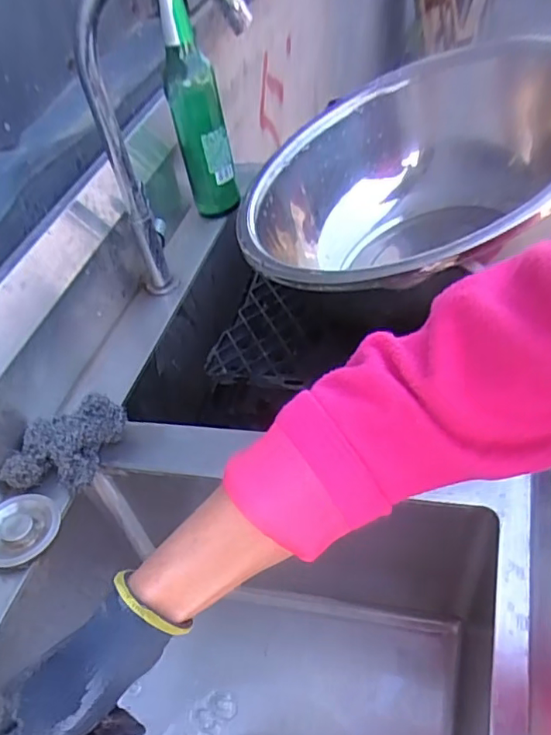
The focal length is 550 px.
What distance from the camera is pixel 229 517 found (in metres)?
0.302

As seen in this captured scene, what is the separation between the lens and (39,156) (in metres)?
0.732

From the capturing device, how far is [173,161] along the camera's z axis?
3.066 ft

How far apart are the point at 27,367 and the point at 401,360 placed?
0.449 meters

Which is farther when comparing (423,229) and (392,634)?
(423,229)

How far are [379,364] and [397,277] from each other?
196 millimetres

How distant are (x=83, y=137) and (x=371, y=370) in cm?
58.5

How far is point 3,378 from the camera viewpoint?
0.575 meters

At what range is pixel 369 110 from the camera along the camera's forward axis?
29.77 inches

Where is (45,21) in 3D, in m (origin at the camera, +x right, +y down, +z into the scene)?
(-0.270, -0.370, 0.809)

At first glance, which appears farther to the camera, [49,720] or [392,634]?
[392,634]

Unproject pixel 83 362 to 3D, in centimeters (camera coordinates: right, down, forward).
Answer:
(-23.1, 1.0, 69.6)

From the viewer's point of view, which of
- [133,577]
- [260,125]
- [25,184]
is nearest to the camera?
[133,577]

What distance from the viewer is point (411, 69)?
729 millimetres

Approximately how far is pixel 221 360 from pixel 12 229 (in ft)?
0.831

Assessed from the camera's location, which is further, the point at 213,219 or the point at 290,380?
the point at 213,219

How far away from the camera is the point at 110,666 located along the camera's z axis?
0.265 m

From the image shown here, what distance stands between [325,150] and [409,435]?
0.525m

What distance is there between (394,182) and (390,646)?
553mm

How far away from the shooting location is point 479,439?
0.956ft

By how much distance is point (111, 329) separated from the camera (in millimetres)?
758

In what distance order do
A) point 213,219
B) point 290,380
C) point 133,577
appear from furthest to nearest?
1. point 213,219
2. point 290,380
3. point 133,577

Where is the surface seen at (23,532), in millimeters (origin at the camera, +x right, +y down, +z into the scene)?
(-241, 162, 502)
